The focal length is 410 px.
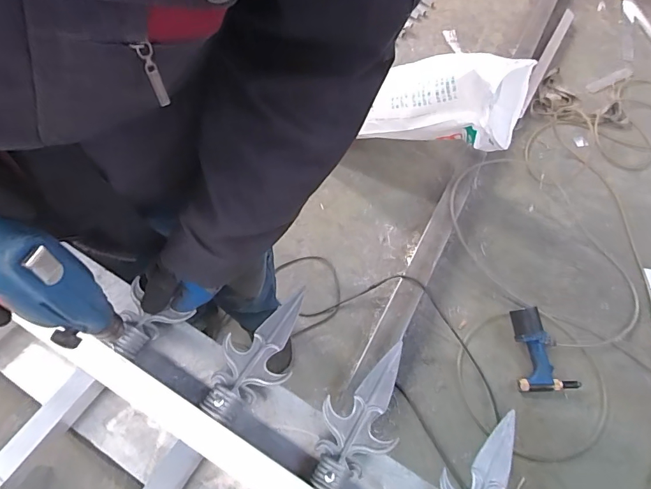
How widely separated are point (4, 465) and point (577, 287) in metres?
1.33

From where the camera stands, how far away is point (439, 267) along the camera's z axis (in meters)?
1.26

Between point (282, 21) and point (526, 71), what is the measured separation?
1168mm

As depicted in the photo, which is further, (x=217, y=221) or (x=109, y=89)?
(x=217, y=221)

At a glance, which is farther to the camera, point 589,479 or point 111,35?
point 589,479

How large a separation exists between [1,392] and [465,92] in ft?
4.58

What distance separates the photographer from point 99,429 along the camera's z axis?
456 mm

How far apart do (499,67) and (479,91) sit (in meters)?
0.09

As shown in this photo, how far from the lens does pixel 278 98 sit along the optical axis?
0.34 m

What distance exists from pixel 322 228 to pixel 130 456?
0.97 meters

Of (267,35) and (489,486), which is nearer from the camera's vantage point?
(267,35)

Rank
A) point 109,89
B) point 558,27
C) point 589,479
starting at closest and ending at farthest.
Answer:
point 109,89
point 589,479
point 558,27

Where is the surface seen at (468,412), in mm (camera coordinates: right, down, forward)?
(373, 433, 1045)

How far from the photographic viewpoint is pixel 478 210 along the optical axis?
134.7 centimetres

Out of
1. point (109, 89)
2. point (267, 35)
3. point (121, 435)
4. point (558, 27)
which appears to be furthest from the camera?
point (558, 27)

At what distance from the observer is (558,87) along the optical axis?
1.58 meters

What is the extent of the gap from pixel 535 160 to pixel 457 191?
36.1 centimetres

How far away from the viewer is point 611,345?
1108 mm

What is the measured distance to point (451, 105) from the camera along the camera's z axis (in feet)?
3.90

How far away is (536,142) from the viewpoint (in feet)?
4.87

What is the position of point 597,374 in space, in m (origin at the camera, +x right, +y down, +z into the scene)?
(0.741, 0.352, 1.070)

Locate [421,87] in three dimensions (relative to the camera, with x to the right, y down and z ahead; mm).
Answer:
(281, -458, 1186)

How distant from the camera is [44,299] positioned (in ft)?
1.08
